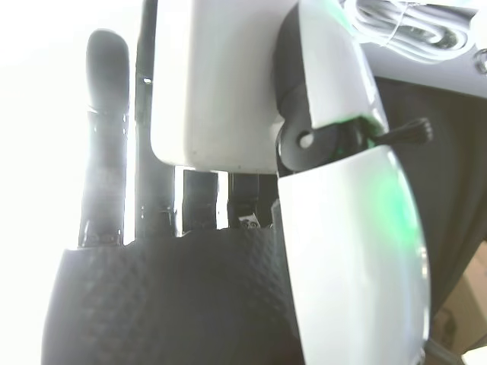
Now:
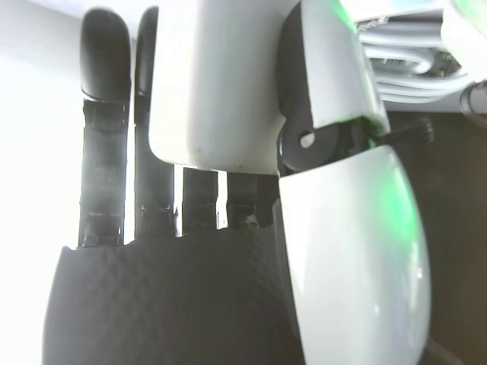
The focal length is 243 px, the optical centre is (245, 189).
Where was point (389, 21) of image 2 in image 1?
[429, 5]
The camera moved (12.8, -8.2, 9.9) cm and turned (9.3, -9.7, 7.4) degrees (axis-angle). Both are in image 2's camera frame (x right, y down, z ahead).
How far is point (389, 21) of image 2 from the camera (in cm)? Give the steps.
Same point in image 1: (429, 5)
Lens distortion: too large to triangulate
Estimated depth: about 15.1 cm
